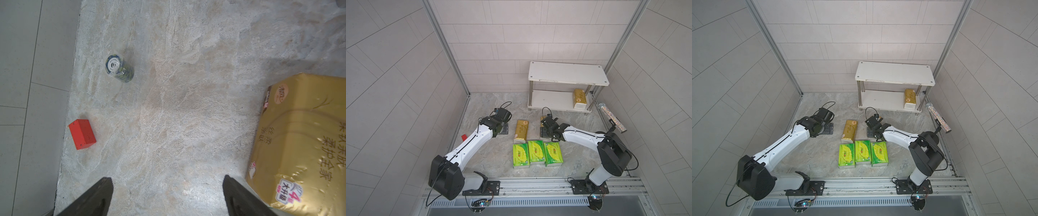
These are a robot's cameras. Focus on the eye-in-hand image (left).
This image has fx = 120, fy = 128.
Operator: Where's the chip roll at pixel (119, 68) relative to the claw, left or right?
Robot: Left.
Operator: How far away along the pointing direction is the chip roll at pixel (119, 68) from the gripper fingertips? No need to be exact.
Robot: 18 cm.
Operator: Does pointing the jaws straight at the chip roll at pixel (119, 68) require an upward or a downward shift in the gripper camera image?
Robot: Up.
